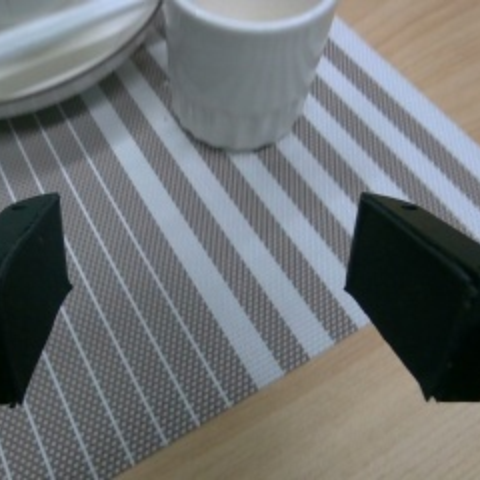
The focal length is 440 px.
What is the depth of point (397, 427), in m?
0.149
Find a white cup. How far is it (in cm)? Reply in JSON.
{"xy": [245, 45], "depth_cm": 14.6}
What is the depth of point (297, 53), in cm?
15.3
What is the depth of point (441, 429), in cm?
14.9
